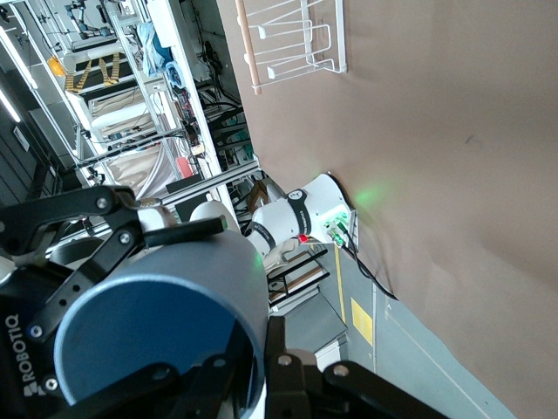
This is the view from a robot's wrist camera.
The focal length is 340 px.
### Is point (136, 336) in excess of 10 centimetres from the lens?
yes

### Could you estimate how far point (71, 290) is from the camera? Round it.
Looks like 19 centimetres.

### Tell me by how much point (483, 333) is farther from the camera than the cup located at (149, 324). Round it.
47 centimetres more distance.

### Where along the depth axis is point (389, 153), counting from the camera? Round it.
Close to 69 centimetres.

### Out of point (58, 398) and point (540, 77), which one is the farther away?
Point (540, 77) sits farther back.

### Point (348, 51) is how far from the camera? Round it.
It's about 68 centimetres away.

